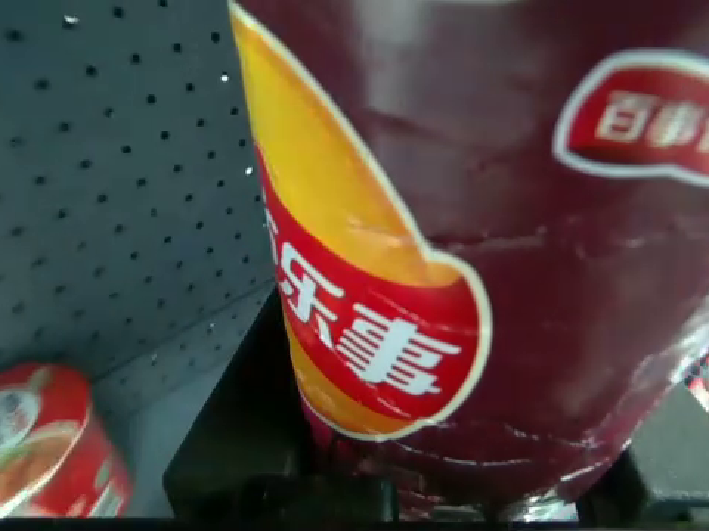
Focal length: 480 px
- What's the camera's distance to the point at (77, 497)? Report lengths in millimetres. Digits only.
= 281
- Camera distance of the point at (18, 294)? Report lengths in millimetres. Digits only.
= 302
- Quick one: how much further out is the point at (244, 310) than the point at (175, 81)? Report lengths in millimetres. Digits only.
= 130
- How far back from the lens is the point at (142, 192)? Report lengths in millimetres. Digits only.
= 326
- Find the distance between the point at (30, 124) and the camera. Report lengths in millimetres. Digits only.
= 266
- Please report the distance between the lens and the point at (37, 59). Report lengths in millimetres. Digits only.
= 256
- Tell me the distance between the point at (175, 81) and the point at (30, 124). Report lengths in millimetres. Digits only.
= 82
